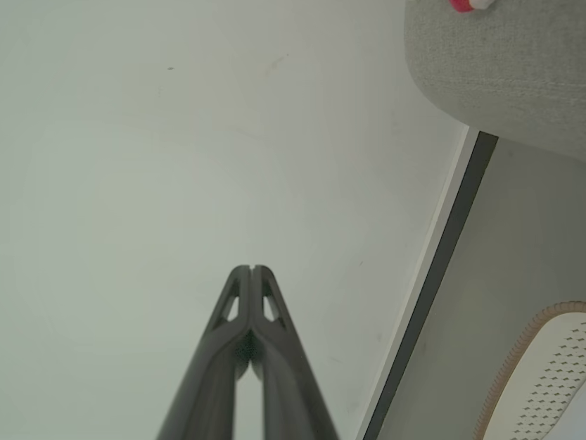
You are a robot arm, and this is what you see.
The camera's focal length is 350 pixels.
Seen from the camera, the spot at 418,435 lies further off than the spot at 580,29 by about 62 centimeters.
The segment joining the seat @ 566,65 and the spot at 580,29 has a length of 2 centimeters.
From the lens, the seat @ 566,65 is about 20 centimeters away.
The camera sees the spot at 526,205 at a depth of 62 centimeters.
From the viewpoint, the spot at 454,288 is farther than the spot at 561,434 by approximately 33 centimeters.
The spot at 282,82 appears at a camera distance of 59 centimeters.
The spot at 282,82 and the spot at 526,205 are 46 centimeters apart.
